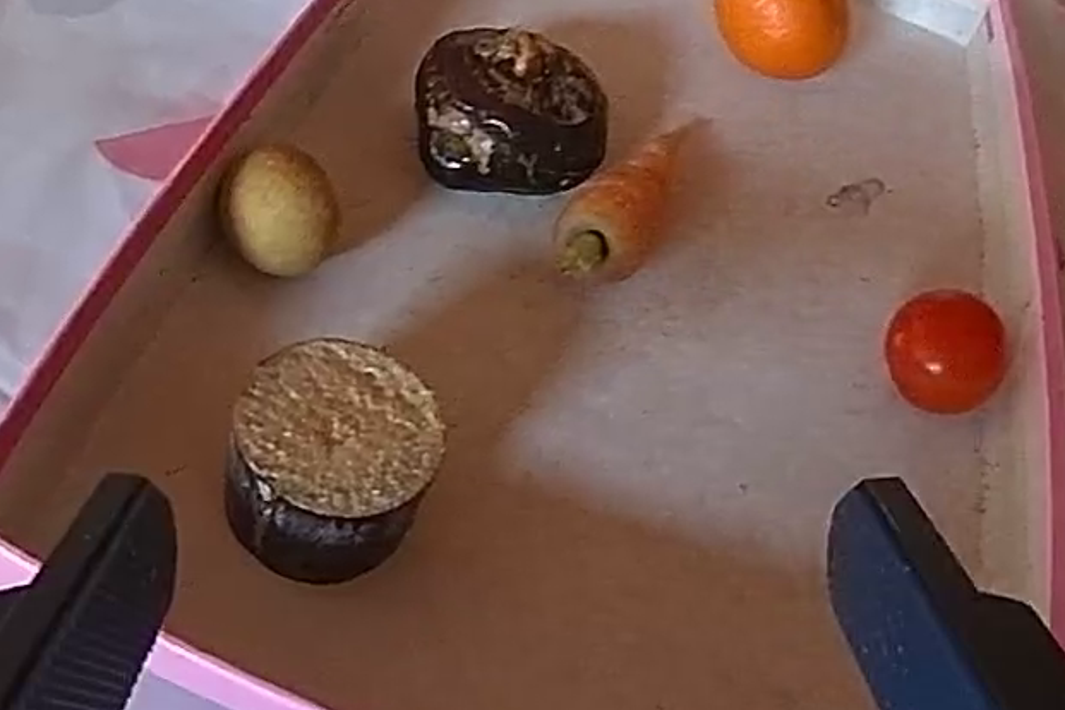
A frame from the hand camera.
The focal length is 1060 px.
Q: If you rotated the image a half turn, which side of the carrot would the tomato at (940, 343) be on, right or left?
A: left
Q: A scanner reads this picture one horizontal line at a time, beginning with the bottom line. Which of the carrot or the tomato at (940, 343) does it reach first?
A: the tomato
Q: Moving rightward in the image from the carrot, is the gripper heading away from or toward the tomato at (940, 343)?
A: toward
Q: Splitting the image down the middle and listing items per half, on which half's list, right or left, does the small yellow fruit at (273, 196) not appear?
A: right
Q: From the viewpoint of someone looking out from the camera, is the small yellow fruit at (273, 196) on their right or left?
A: left
